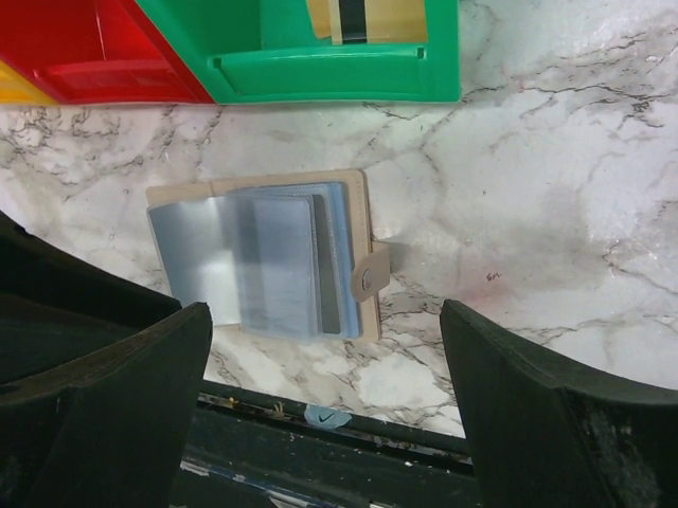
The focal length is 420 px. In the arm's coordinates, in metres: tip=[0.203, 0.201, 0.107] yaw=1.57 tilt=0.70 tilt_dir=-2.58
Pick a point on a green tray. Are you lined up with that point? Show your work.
Green tray: pixel (288, 60)
Going straight down, the gripper lands at: (399, 247)
Error right in the image: about -0.036 m
Error up in the image: about 0.090 m
Image right, in the arm's axes = (cos(yaw), sin(yaw)) = (cos(1.57), sin(1.57)) = (0.001, 1.000)
Image up, in the arm's axes = (-sin(yaw), cos(yaw)) = (-1.000, 0.001)
Move = error right * image right + error up * image up = -0.036 * (0.001, 1.000) + 0.090 * (-1.000, 0.001) = (-0.090, -0.036) m
Goal = tip + move = (0.203, 0.201) + (-0.090, -0.036) = (0.113, 0.165) m
Length of the move = sqrt((-0.090)^2 + (-0.036)^2) = 0.097 m
Lined up (within 0.02 m)? 0.097 >= 0.02, so no
